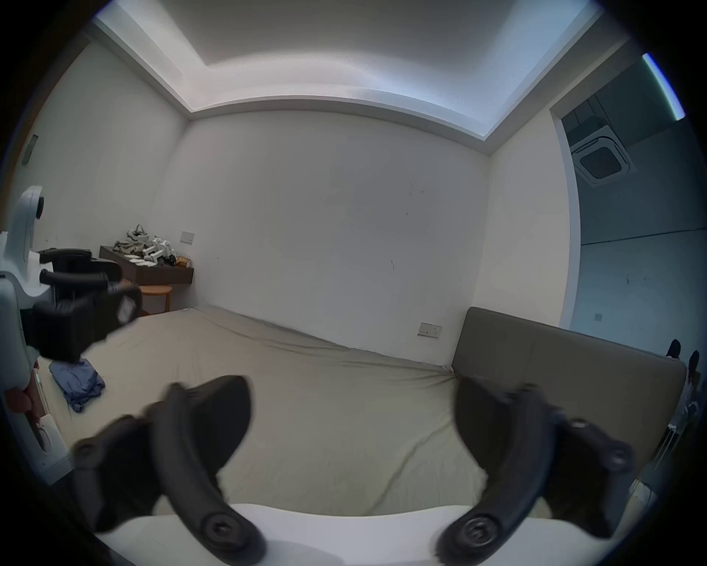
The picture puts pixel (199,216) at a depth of 5 ft.
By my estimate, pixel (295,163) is 5 ft from the camera.
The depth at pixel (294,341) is 4 ft.
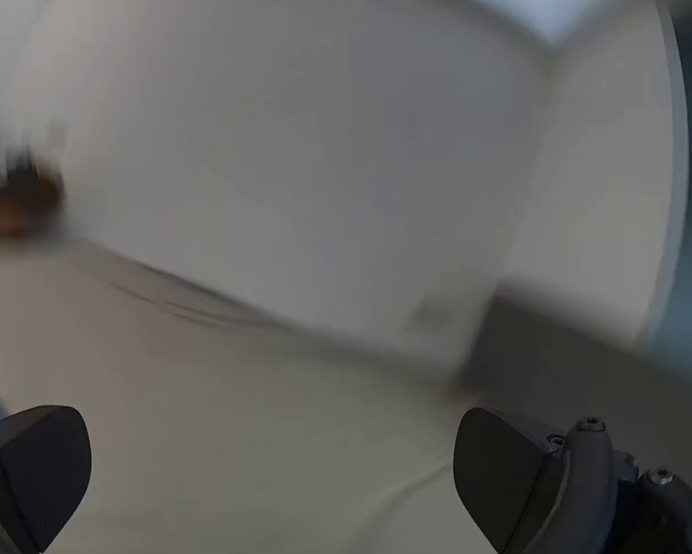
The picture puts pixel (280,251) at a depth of 5 ft.
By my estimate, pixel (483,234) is 5 ft from the camera.
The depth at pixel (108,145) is 4 ft.
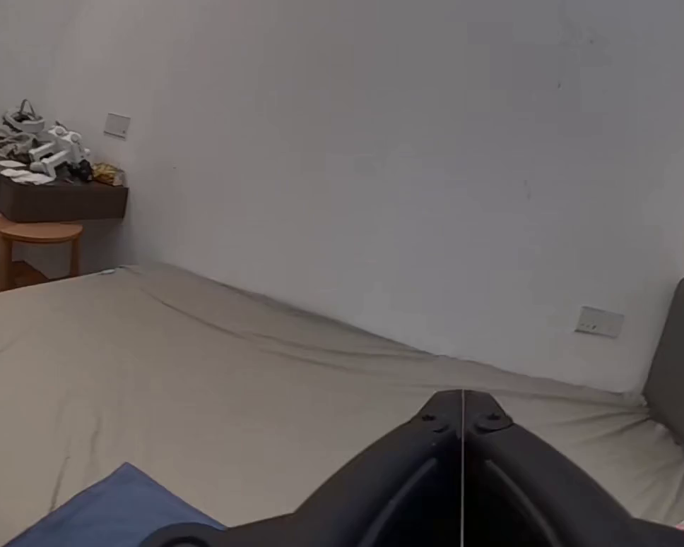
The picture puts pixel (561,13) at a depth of 4 ft.
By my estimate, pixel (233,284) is 5 ft from the camera.
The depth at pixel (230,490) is 2 ft.
